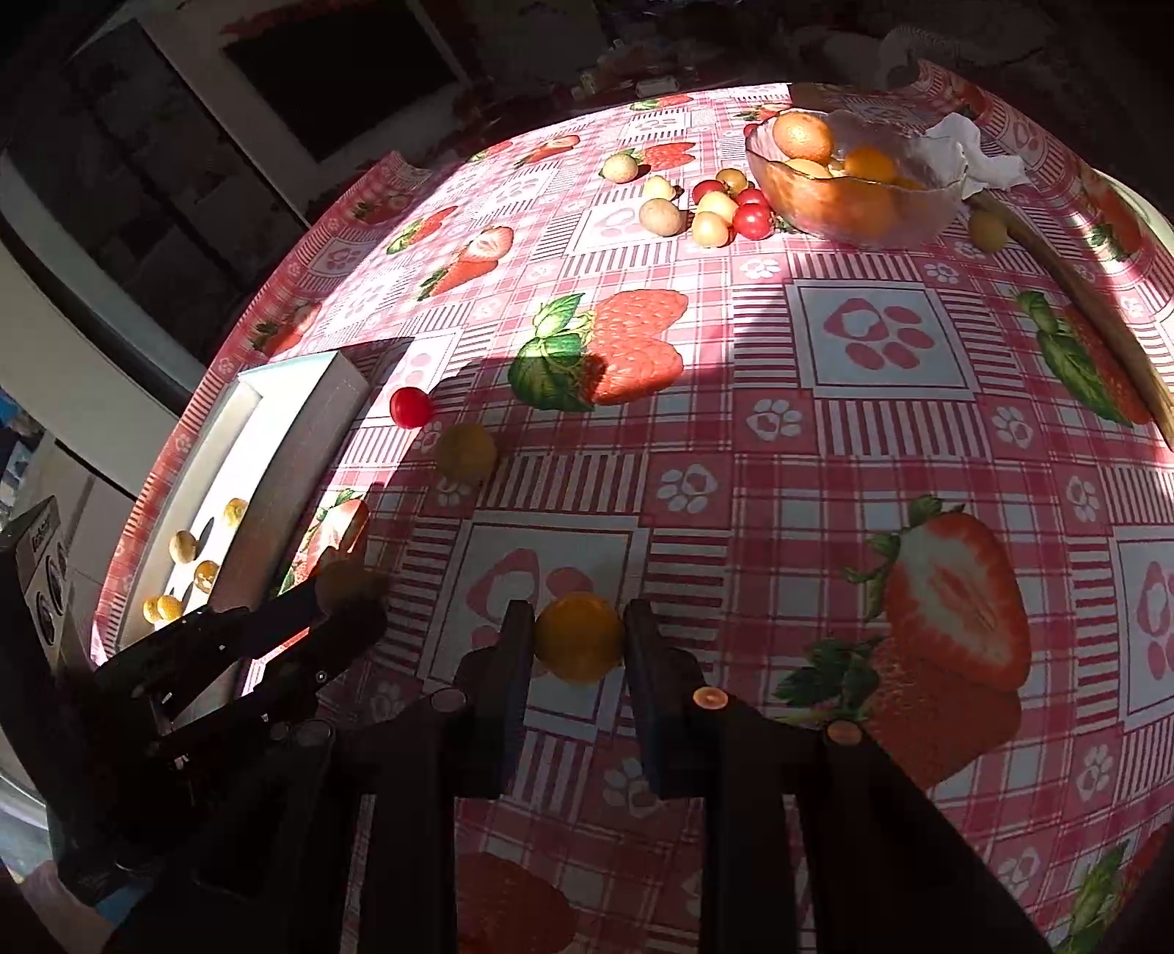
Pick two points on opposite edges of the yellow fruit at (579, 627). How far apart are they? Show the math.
Real size ≈ 2.5 cm
Edge pixels: (579, 591), (579, 684)
Size in pixels = 684 - 591 = 93 px
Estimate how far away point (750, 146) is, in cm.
17.0
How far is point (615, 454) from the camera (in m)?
0.162
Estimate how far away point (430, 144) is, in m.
2.184
